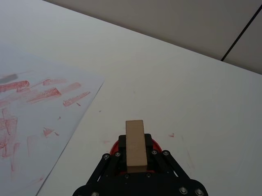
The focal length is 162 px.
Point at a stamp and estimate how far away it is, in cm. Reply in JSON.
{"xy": [135, 146], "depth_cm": 14.7}
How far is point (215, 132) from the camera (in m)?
0.223
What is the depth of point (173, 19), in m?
0.311
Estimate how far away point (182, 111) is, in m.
0.240
